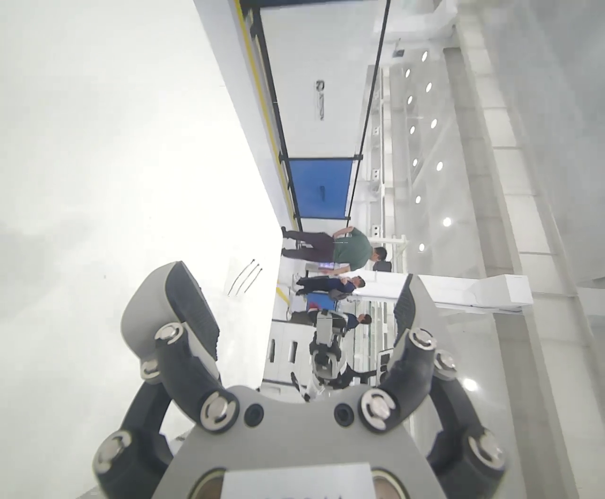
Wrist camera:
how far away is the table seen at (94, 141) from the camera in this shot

Approximately 18.9 centimeters

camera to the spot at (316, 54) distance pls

Approximately 170.8 centimeters

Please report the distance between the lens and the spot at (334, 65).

Approximately 173.8 centimeters

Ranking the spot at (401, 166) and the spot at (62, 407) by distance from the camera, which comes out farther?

The spot at (401, 166)

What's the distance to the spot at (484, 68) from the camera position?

Approximately 304.4 centimeters

